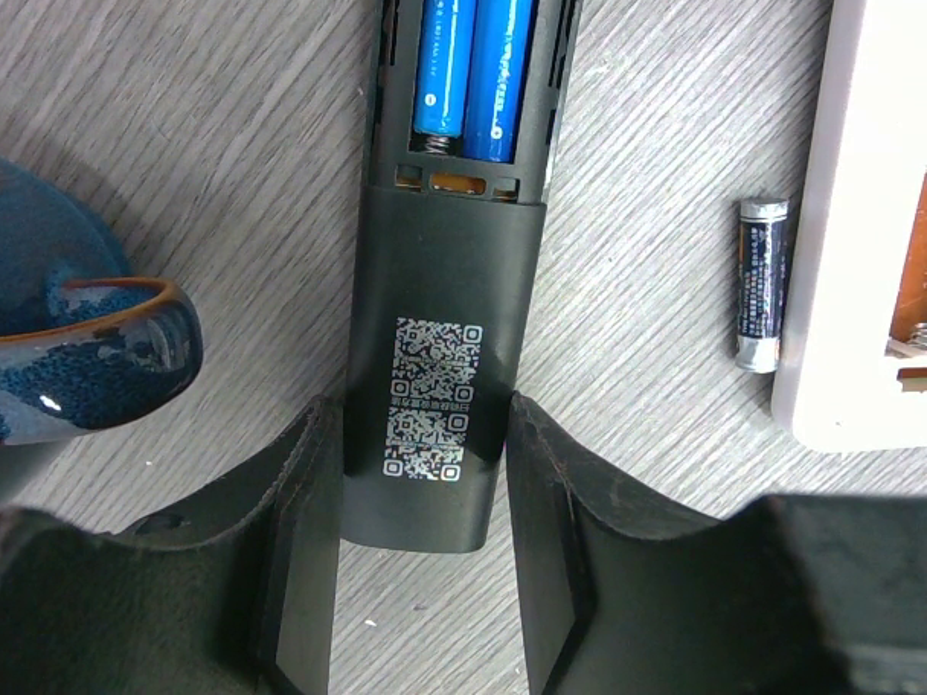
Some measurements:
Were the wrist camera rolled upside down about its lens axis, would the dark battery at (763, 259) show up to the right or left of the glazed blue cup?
left
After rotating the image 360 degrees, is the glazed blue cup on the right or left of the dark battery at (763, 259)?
left
